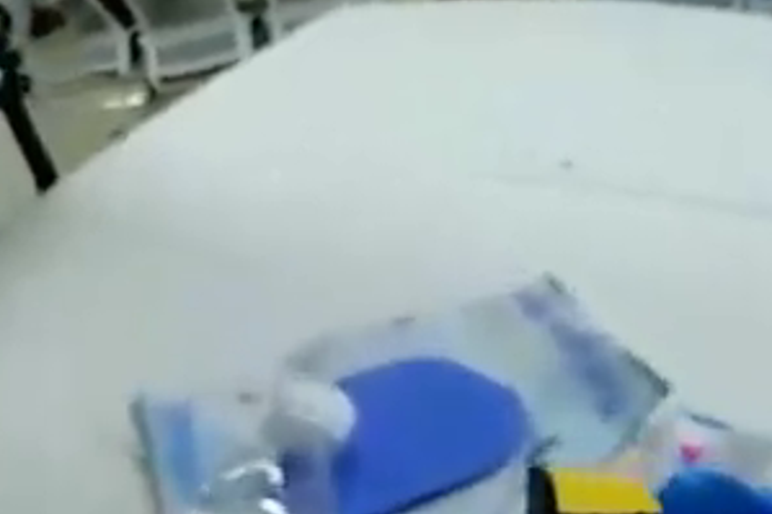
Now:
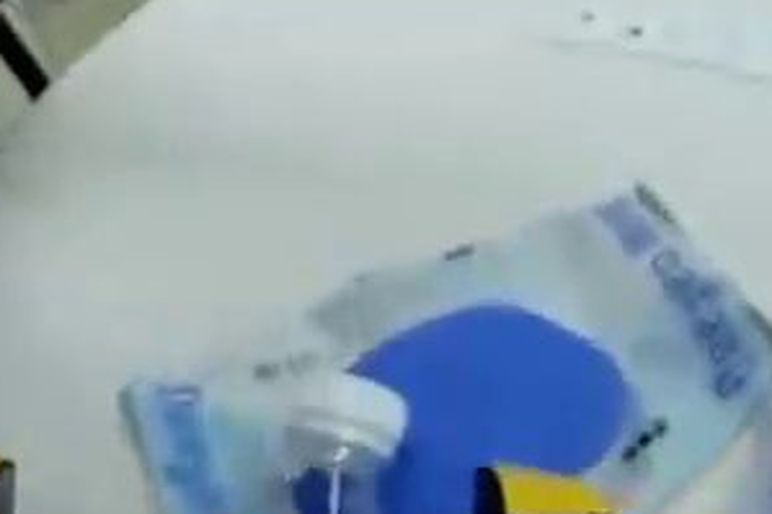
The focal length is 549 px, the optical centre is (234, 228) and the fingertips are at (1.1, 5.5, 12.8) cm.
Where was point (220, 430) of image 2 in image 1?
[211, 432]
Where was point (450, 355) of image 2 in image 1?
[392, 392]
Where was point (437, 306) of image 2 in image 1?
[384, 357]
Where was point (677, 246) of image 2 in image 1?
[571, 313]
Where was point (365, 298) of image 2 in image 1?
[325, 349]
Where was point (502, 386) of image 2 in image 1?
[429, 411]
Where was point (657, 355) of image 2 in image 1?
[554, 391]
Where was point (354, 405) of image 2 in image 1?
[328, 407]
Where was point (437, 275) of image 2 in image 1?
[386, 335]
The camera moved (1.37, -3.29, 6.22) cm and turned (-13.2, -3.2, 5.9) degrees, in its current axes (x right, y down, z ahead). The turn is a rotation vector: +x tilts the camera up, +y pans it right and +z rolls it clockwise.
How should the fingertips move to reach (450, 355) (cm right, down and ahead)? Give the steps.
In image 1: (392, 392)
Lens distortion: large, but it mostly cancels out here
Without the rotation = (392, 392) rotated by (13.2, 3.2, -5.9) degrees = (429, 245)
Shift in y = 245 - 355 = -110 px
Pixels from centre = 245 - 228 = 17 px
Depth = (focal length · move down - pixels from centre · move ahead) / shift = (549 · (-3.29) - 17 · 6.22) / (-110) = (-1806.21 - 105.74) / (-110) = -1911.95 / (-110) = 17.4 cm
Right of the camera ≈ 7.4 cm
Down from the camera ≈ 4.3 cm
From the fingertips = (right, down, depth) - fingertips = (7.4, 4.3, 17.4) - (1.1, 5.5, 12.8) = (6.3, -1.2, 4.6) cm
Would closing now pinch that exact spot? no
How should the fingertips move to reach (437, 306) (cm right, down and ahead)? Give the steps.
In image 1: (384, 357)
Lens distortion: small
Without the rotation = (384, 357) rotated by (13.2, 3.2, -5.9) degrees = (420, 212)
Shift in y = 212 - 306 = -94 px
Pixels from centre = 212 - 228 = -16 px
Depth = (focal length · move down - pixels from centre · move ahead) / shift = (549 · (-3.29) - (-16) · 6.22) / (-94) = (-1806.21 - (-99.52)) / (-94) = -1706.69 / (-94) = 18.2 cm
Right of the camera ≈ 7.1 cm
Down from the camera ≈ 2.7 cm
From the fingertips = (right, down, depth) - fingertips = (7.1, 2.7, 18.2) - (1.1, 5.5, 12.8) = (6.0, -2.8, 5.4) cm
Would closing now pinch that exact spot? no
